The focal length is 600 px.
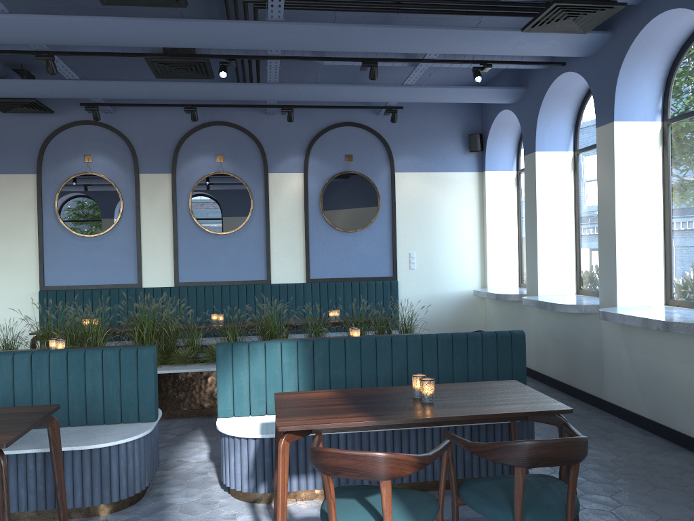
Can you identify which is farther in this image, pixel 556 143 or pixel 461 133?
pixel 461 133

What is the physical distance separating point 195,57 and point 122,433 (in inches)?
143

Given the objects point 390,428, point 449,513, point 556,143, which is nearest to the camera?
point 390,428

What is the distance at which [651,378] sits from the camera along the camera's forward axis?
4.99m

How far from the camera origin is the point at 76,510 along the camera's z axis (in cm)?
358

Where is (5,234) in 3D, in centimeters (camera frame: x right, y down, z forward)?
(-446, -34, 785)

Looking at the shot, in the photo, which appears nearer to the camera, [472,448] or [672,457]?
[472,448]

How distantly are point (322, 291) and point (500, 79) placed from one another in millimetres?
3709

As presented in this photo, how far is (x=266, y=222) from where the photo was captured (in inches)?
326

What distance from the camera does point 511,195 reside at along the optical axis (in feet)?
28.4

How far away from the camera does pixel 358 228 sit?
8.47 m

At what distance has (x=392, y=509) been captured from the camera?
2.47 meters

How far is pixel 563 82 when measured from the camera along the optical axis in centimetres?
657

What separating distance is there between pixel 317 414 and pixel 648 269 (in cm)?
393

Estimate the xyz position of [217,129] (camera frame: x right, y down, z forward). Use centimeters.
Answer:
(-176, -179, 821)

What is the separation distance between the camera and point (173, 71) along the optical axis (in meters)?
6.16

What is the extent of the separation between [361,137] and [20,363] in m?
5.68

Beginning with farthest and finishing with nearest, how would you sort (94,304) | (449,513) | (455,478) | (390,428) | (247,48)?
(94,304) → (247,48) → (449,513) → (390,428) → (455,478)

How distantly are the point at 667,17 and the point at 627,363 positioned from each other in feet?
9.55

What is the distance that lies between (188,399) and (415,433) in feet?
9.08

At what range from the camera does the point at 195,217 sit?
8162 millimetres

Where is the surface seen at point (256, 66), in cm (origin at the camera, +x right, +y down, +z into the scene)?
(-108, -230, 716)
